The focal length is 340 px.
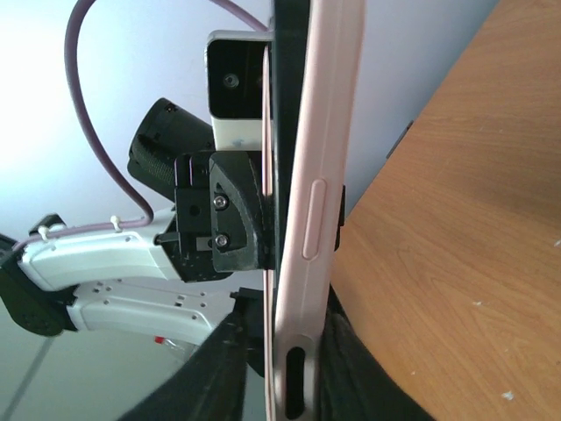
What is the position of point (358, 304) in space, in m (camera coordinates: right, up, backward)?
(0.109, -0.134, -0.477)

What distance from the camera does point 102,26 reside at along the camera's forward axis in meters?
0.570

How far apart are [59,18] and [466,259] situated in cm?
69.0

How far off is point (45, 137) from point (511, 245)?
2.409ft

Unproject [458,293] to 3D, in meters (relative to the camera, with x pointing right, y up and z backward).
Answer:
(0.177, -0.084, -0.339)

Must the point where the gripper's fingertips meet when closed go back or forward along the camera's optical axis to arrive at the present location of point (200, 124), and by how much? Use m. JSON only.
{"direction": "forward", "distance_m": 0.167}

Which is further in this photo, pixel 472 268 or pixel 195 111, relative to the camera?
pixel 195 111

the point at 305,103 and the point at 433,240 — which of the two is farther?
the point at 433,240

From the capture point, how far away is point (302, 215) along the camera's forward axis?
0.073 m

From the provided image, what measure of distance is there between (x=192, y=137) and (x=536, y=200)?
0.313 metres

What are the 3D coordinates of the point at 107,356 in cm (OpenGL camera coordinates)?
(-42.8, -36.6, -84.1)

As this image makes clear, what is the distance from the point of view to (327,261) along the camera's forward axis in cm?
7.6

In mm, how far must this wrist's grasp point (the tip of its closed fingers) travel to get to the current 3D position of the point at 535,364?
254

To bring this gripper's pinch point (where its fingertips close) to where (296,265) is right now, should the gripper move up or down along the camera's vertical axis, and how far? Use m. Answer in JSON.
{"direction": "up", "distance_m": 0.020}

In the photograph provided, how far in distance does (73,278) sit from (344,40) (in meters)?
0.401

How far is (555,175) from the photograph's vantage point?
0.312 m

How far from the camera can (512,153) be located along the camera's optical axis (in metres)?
0.371

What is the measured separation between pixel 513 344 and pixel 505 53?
0.402 metres

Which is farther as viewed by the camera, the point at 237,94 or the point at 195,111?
the point at 195,111

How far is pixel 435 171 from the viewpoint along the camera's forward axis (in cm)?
47.9

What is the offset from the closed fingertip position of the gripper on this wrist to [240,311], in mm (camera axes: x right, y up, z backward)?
(-49, -91, -316)

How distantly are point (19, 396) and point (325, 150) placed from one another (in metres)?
1.145

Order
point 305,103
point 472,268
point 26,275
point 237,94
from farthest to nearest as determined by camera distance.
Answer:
point 26,275, point 472,268, point 237,94, point 305,103

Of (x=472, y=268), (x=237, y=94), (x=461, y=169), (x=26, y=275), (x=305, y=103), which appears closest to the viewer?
(x=305, y=103)

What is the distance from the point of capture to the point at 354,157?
0.702 m

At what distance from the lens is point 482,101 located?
0.465 meters

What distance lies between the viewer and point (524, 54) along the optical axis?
43.5 centimetres
